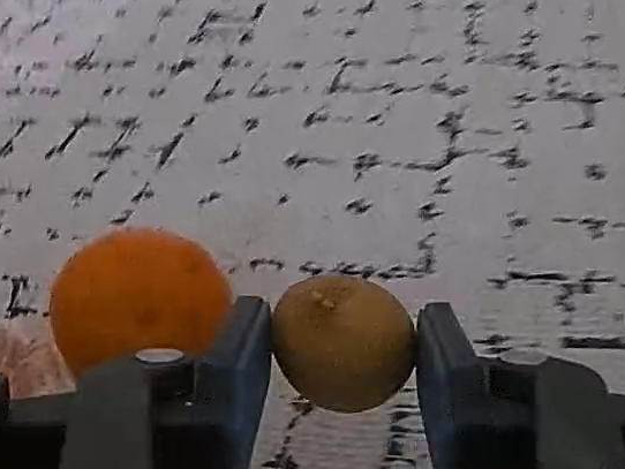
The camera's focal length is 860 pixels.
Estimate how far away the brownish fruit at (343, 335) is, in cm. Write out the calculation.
Real span: about 2.0 cm
Endpoints: (343, 277), (343, 413)
Span in the image = 413 - 277 = 136 px
Distance = focal length * real span / span in the image = 860 * 2.0 / 136 = 12.6 cm
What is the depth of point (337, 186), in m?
0.253
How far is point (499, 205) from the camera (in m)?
0.237
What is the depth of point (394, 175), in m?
0.253
